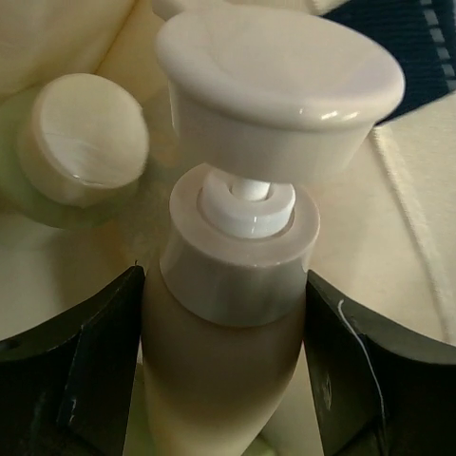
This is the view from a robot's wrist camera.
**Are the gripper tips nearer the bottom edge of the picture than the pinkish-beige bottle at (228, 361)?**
no

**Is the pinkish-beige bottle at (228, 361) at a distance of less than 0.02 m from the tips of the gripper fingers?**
no

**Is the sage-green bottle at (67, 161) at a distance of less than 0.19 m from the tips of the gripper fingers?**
yes

